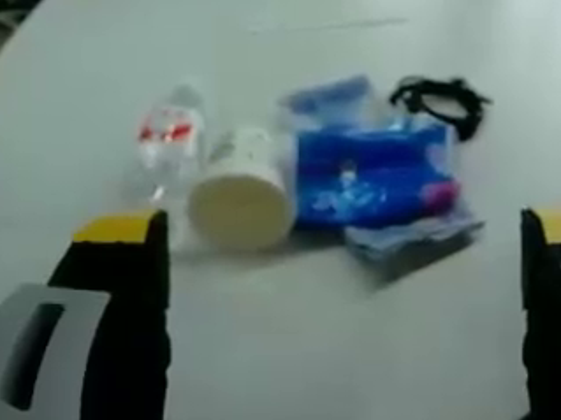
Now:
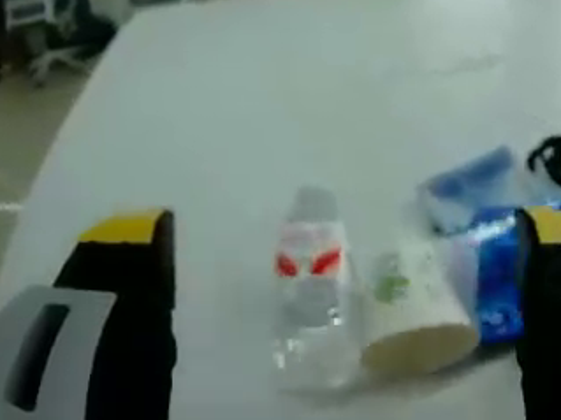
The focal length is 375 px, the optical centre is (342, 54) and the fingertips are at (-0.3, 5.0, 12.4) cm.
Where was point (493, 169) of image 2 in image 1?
[349, 94]
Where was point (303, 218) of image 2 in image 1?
[171, 103]
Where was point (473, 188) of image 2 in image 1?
[327, 107]
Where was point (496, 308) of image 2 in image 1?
[321, 195]
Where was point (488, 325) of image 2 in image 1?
[309, 207]
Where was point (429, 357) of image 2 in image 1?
[254, 227]
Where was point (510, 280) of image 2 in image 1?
[340, 173]
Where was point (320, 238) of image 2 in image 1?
[177, 116]
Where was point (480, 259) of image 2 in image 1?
[300, 143]
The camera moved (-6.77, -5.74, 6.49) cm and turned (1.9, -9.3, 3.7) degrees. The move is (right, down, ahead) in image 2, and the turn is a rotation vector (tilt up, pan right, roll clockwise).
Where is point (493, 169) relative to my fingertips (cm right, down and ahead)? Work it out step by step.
In image 1: (349, 94)
Lens distortion: too large to triangulate
Depth ≈ 32.5 cm
Right of the camera ≈ 14.4 cm
Down from the camera ≈ 11.0 cm
Offset = (right, down, depth) − fingertips = (14.4, 11.0, 32.5) − (-0.3, 5.0, 12.4) = (14.7, 6.0, 20.1) cm
Between the fingers? no
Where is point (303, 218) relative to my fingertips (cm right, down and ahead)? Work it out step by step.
In image 1: (171, 103)
Lens distortion: too large to triangulate
Depth ≈ 25.6 cm
Right of the camera ≈ -2.9 cm
Down from the camera ≈ 12.1 cm
Offset = (right, down, depth) − fingertips = (-2.9, 12.1, 25.6) − (-0.3, 5.0, 12.4) = (-2.6, 7.1, 13.2) cm
Between the fingers? no
